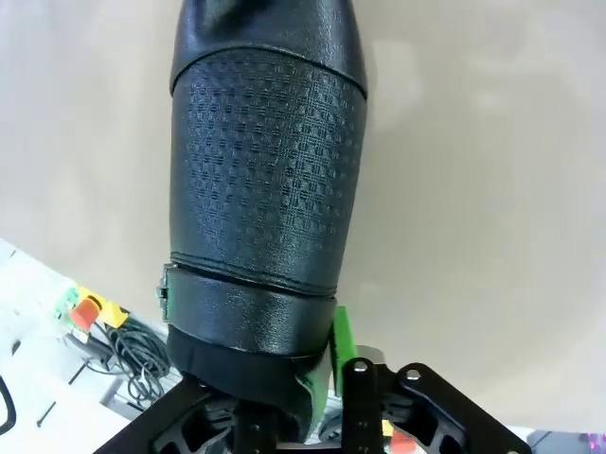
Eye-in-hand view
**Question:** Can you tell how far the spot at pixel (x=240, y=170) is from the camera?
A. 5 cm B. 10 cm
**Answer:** B. 10 cm

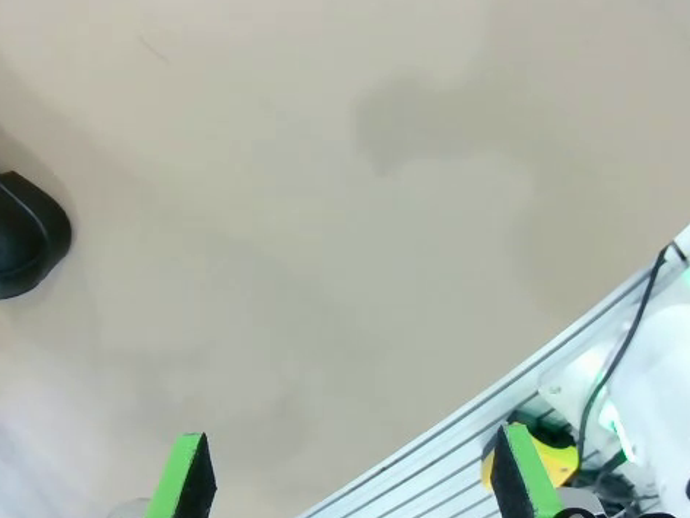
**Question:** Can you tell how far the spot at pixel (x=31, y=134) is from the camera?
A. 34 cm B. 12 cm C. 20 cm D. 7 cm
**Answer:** A. 34 cm

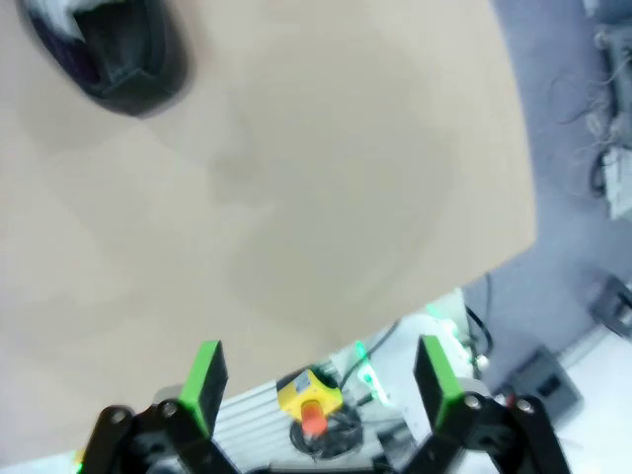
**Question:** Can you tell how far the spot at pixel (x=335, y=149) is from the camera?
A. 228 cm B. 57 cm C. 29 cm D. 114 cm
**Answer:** C. 29 cm

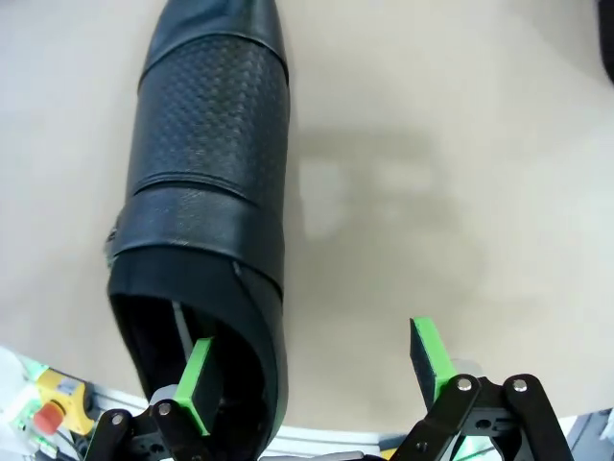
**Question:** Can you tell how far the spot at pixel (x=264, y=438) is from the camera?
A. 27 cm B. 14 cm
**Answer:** B. 14 cm

